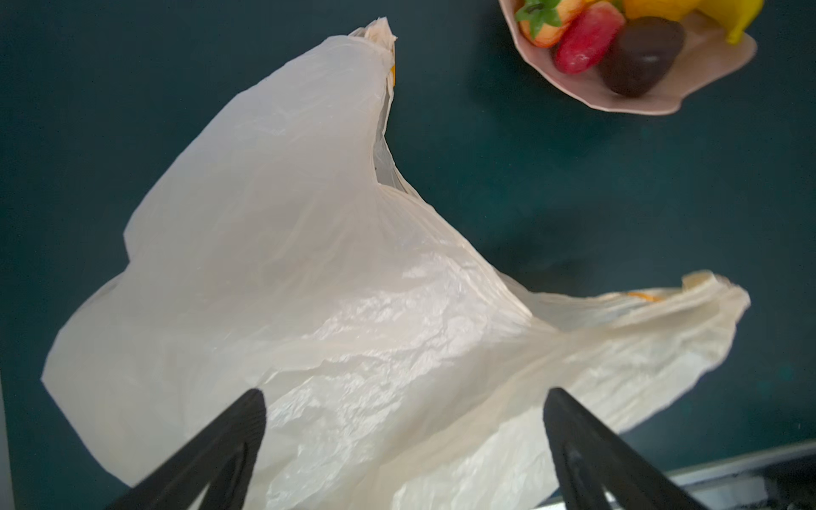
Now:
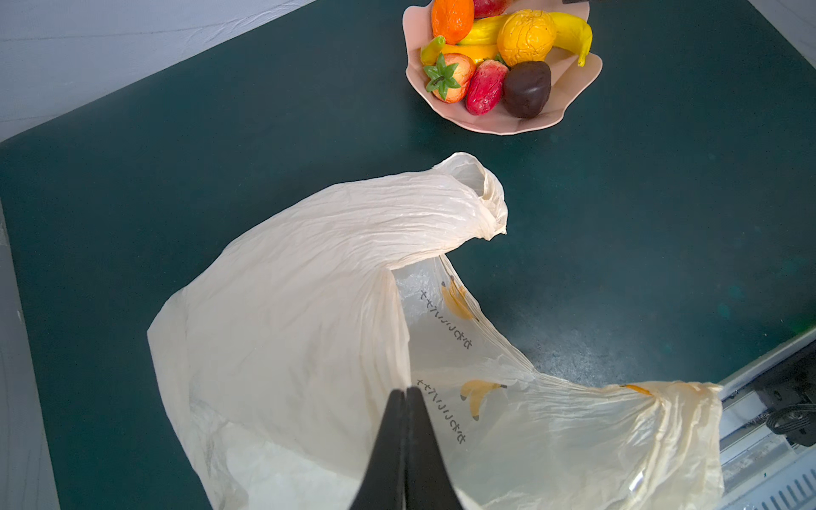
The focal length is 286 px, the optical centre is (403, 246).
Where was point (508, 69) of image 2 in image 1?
[625, 21]
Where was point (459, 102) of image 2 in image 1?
[548, 49]
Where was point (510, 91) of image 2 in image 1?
[621, 52]
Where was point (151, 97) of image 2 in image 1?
out of view
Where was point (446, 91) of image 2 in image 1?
[539, 27]
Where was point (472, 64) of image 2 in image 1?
[583, 1]
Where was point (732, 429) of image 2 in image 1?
[720, 506]
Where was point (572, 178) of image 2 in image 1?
[649, 188]
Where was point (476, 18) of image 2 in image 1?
out of view
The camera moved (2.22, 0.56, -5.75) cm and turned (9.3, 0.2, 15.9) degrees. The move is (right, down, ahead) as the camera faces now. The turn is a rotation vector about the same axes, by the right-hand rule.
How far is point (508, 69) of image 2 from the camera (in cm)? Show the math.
Same point in image 1: (625, 21)
Lens distortion: small, but non-square pixels can throw off triangulation
Depth ≈ 36.6 cm
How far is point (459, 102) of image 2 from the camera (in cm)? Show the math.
Same point in image 1: (548, 49)
Lens distortion: small, but non-square pixels can throw off triangulation
Depth ≈ 38.3 cm
